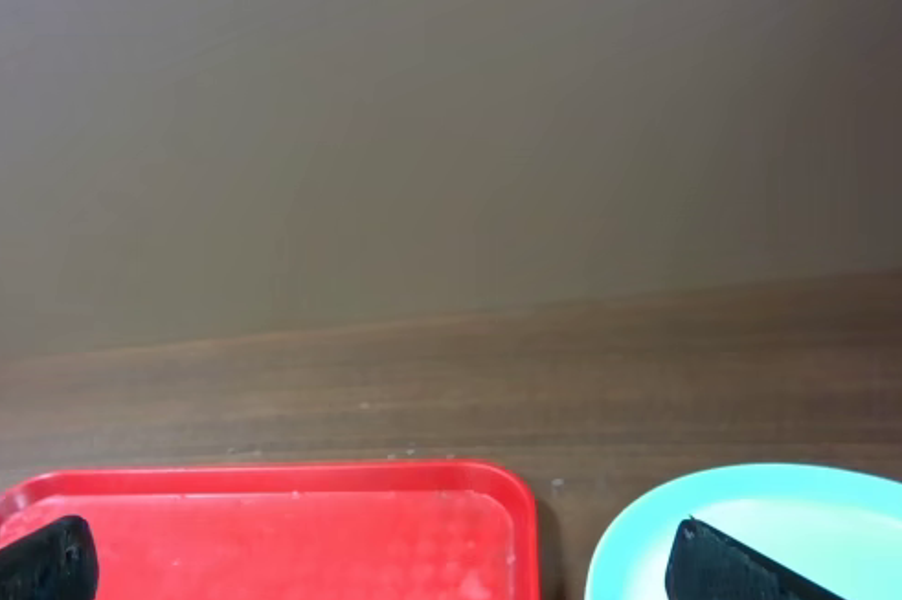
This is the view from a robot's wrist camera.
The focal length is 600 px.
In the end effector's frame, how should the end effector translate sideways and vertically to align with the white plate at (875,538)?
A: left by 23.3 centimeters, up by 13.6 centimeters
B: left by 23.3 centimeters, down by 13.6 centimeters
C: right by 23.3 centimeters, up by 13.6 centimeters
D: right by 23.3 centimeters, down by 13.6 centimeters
D
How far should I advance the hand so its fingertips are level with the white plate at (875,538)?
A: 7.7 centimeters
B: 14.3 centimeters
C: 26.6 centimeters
B
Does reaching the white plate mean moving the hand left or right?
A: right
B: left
A
